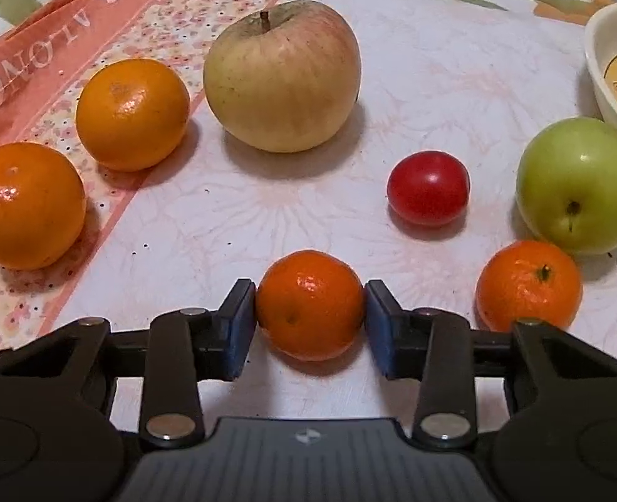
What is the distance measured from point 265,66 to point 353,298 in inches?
4.01

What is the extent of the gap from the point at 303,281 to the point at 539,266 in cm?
7.8

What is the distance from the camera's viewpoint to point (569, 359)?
80 mm

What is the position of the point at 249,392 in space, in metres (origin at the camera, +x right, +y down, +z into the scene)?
(-0.021, 0.051, 0.163)

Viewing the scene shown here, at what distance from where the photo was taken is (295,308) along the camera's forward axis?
0.131 metres

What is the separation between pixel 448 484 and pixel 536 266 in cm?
11.2

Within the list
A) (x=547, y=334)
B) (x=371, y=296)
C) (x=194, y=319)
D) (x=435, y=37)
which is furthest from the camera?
(x=435, y=37)

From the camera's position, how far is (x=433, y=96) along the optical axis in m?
0.233

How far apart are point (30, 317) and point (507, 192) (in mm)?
223

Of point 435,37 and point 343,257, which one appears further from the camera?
point 435,37

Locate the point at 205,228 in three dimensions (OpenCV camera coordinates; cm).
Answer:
(-4.5, -0.9, 20.3)

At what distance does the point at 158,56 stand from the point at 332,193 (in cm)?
17.0

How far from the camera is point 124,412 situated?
0.514 feet

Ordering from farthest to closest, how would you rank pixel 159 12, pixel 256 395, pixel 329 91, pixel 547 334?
1. pixel 159 12
2. pixel 329 91
3. pixel 256 395
4. pixel 547 334

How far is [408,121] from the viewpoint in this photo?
226 mm

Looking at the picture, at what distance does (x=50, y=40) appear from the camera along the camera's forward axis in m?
0.290

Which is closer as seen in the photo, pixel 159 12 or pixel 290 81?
pixel 290 81

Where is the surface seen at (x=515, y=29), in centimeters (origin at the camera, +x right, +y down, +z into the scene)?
(13.9, -14.1, 26.1)

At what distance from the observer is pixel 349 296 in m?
0.133

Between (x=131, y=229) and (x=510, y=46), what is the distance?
0.797 feet

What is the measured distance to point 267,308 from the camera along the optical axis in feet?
0.448

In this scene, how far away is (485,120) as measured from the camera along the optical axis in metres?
0.221

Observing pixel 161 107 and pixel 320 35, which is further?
pixel 161 107
